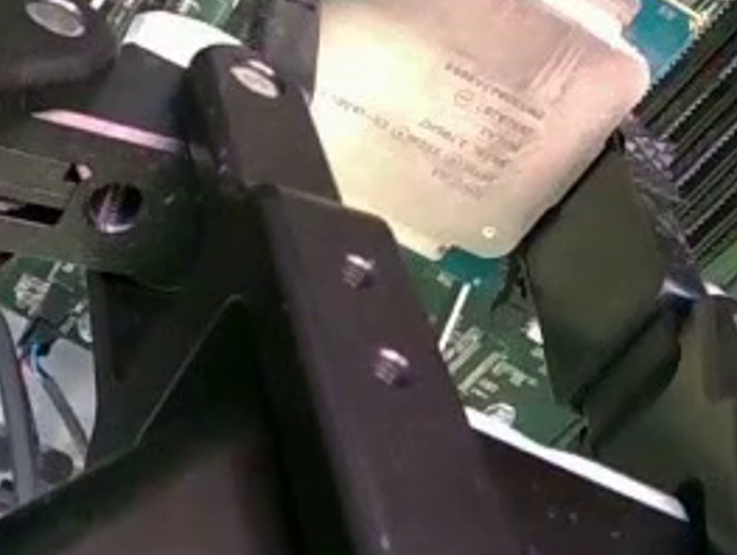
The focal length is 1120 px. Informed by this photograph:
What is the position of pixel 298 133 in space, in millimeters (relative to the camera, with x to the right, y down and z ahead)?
(-7, -14, 104)

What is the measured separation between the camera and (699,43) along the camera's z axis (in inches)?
8.42

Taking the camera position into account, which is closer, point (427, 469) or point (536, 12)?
point (427, 469)

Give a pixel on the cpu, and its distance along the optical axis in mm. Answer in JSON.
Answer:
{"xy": [511, 113], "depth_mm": 144}

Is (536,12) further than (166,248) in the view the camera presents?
Yes

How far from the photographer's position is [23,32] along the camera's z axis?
0.318 feet

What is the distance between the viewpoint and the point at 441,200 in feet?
0.505

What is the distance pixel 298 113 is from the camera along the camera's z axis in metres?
0.108

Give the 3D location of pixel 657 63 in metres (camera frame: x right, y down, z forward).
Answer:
(0.039, -0.029, 0.148)

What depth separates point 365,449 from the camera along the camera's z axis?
0.230ft

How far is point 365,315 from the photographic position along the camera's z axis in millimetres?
81

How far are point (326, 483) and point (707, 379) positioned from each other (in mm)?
55

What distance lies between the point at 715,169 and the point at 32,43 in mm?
166

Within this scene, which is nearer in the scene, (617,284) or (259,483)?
(259,483)

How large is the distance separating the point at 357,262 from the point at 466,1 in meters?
0.060

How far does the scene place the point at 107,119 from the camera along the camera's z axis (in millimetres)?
101

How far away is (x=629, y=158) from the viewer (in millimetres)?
145

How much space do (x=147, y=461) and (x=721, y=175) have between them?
18.3 cm
